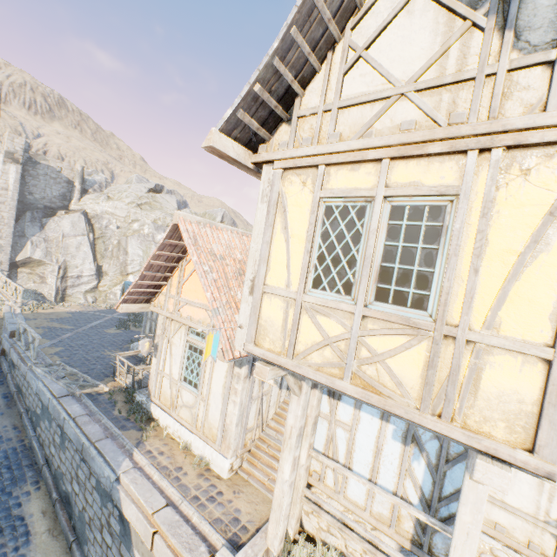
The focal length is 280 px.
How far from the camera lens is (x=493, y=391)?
263 centimetres

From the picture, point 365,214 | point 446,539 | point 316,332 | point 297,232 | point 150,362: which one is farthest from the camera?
point 150,362

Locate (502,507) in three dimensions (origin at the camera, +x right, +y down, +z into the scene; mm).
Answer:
(4237, 4336, 5266)

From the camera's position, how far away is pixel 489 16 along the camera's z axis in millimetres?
2775

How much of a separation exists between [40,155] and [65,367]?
35.9 m

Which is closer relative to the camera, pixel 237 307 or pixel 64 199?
pixel 237 307

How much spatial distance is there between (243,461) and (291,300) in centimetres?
574

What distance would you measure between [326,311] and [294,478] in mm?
3693

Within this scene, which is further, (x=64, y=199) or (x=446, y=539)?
(x=64, y=199)

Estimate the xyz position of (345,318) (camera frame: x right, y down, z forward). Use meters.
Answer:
(0.84, 0.51, 3.53)

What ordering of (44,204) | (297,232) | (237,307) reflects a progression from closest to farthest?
(297,232), (237,307), (44,204)

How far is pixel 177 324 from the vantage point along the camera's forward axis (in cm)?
873

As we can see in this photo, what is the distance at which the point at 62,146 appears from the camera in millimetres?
64312

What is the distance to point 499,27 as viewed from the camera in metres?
2.76

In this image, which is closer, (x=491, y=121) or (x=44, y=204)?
(x=491, y=121)

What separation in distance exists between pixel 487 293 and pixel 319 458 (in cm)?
453

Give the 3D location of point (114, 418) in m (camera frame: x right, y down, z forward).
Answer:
(-5.06, 4.31, 8.59)

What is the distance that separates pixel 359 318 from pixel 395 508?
4.06 m

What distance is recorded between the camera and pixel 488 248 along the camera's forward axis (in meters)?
2.72

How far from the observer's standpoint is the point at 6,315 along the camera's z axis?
16062 mm

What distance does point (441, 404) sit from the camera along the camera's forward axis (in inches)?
113

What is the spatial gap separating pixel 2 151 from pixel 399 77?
41.5 meters

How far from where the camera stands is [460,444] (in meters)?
2.77
